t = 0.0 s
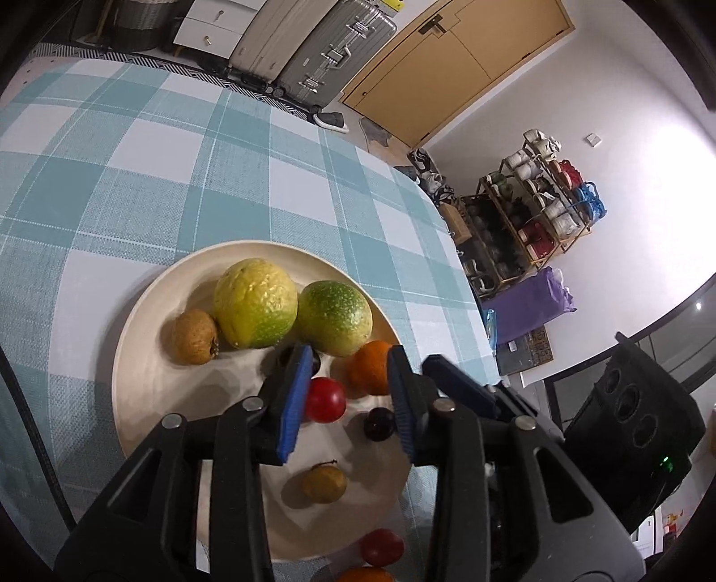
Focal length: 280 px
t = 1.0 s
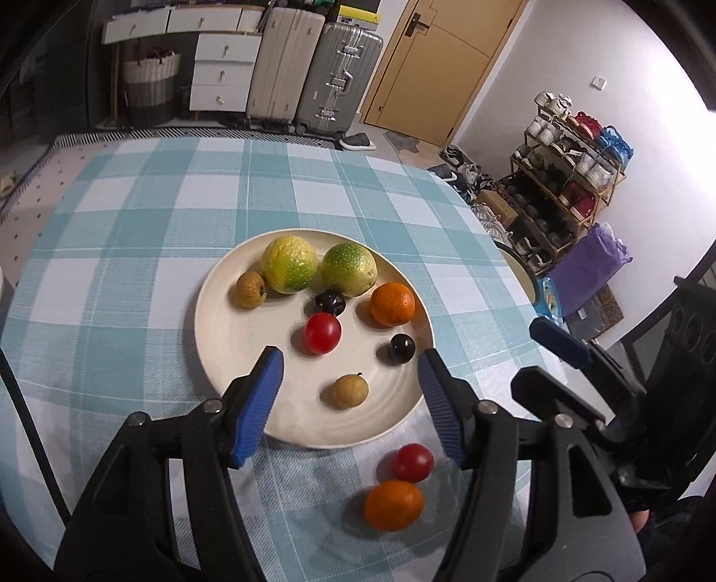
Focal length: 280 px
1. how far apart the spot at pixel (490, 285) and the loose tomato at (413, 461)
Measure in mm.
I'd say 287 millimetres.
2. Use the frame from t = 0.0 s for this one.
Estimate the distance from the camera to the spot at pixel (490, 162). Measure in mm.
Roughly 1798 millimetres from the viewpoint.
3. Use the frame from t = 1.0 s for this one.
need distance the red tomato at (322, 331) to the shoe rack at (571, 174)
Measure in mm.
My estimate is 1660 millimetres.
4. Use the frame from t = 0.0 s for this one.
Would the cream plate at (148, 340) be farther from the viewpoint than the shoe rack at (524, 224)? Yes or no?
no
